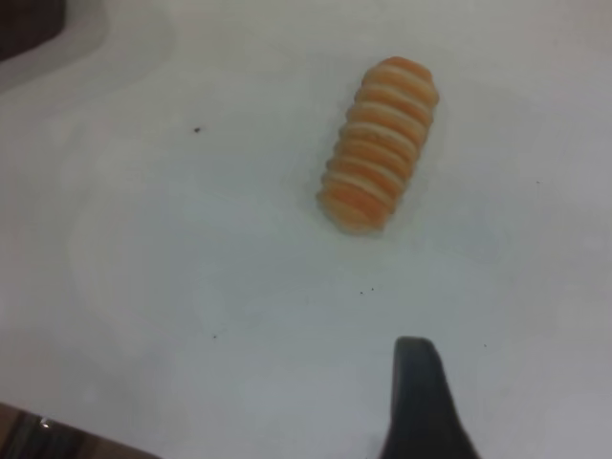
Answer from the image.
I'm curious how wide the bread is. Measure in cm. It's about 6.2 cm across.
What is the distance between the camera and the bread in cm? Roughly 42.3 cm.
